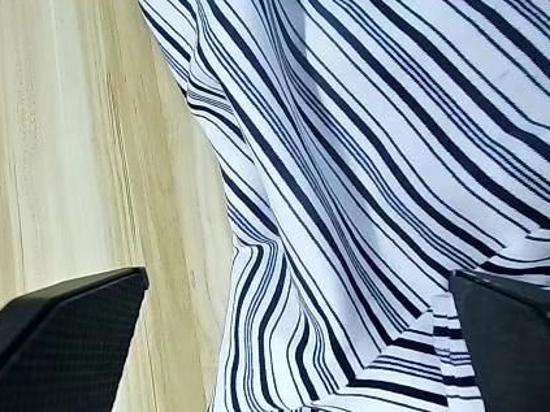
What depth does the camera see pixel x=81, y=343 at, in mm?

Depth: 71 millimeters.

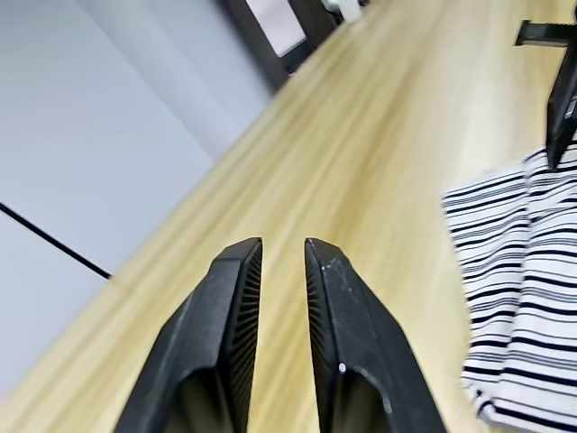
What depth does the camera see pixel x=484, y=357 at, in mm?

Depth: 168 millimeters.

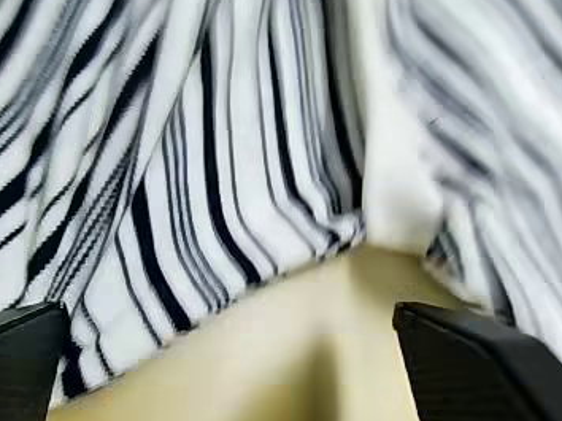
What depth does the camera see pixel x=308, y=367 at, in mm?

Depth: 118 millimeters.

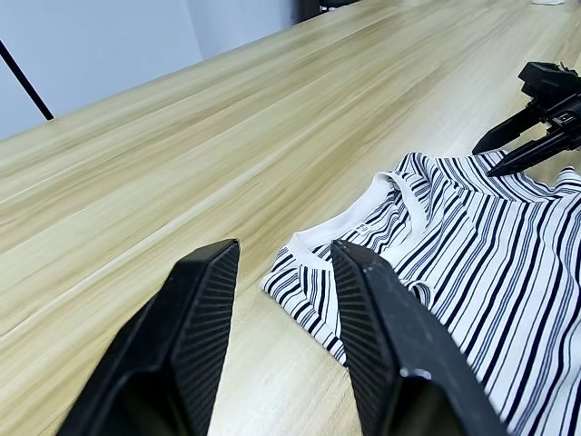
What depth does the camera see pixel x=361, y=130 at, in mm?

Depth: 460 millimeters.

